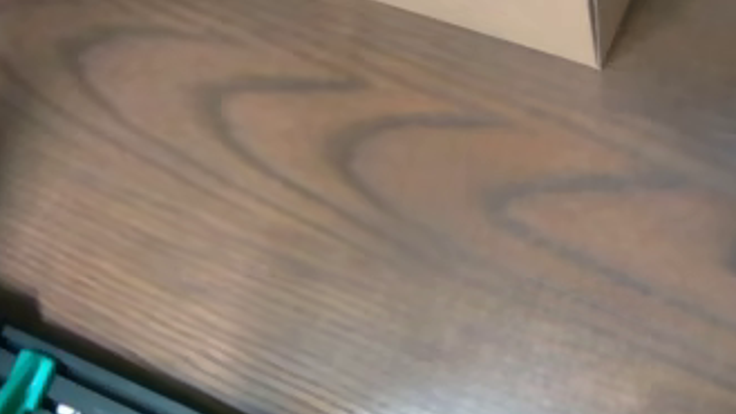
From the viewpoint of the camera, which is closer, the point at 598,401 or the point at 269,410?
the point at 598,401

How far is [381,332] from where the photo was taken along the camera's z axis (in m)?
0.400

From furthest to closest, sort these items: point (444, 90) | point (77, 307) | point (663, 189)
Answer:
point (77, 307), point (444, 90), point (663, 189)

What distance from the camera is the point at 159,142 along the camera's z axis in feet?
1.582

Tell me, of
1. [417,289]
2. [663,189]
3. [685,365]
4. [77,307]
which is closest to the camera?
[685,365]

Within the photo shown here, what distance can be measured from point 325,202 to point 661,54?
208 mm

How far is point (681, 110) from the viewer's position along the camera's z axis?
0.375m

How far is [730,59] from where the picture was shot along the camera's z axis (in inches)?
14.70

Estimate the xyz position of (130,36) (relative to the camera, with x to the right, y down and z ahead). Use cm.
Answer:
(-15.0, -11.0, 51.3)

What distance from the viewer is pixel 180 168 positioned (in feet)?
1.549

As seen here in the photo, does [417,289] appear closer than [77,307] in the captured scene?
Yes

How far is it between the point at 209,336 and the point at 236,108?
0.458ft

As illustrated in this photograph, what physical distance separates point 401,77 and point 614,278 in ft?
0.567

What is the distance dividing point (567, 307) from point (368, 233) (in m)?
0.120

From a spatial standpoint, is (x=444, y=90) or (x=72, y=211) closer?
(x=444, y=90)

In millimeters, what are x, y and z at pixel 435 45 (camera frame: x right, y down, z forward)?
(41, -95, 436)

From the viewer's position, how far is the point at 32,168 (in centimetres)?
51.0

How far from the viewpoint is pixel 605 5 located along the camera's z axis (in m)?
0.354

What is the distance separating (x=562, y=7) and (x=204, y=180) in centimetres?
23.7

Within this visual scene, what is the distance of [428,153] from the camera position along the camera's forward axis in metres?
0.419

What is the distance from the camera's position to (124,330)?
0.455 meters

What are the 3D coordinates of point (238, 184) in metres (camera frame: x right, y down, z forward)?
(-0.075, -0.013, 0.456)

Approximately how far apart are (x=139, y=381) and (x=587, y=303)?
260mm
